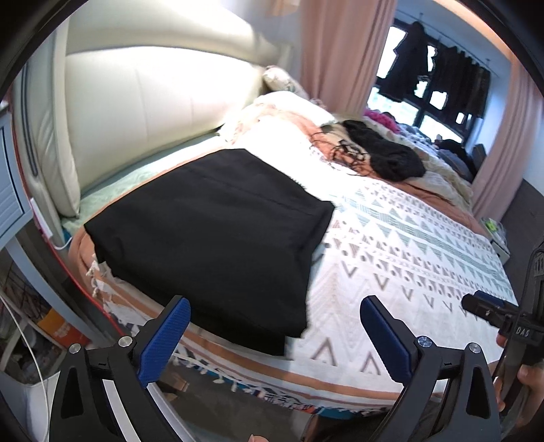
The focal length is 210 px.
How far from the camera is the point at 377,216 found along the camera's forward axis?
2.091 feet

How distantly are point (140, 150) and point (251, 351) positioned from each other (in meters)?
0.632

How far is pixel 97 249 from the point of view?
19.0 centimetres

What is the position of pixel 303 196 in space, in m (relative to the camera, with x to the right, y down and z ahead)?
(0.055, -0.069, 0.367)

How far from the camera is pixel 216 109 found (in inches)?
30.78

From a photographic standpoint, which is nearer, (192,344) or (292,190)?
(192,344)

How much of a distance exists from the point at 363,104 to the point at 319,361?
71.26 inches

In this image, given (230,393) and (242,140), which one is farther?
(242,140)

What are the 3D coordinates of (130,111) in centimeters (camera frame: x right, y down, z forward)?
(-39.6, -34.2, 39.7)

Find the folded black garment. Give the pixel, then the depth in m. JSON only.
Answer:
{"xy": [211, 238], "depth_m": 0.217}

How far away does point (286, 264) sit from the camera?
20.6 cm

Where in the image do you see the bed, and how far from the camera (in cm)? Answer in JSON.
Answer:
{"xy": [408, 265], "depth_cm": 46.7}

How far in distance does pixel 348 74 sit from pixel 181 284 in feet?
5.981

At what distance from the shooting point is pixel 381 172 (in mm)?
923

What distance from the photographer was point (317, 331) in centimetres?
28.0

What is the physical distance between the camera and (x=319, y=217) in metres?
0.320

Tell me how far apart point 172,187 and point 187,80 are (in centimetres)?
57.5

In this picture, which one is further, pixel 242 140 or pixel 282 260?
pixel 242 140

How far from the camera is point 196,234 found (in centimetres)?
21.7
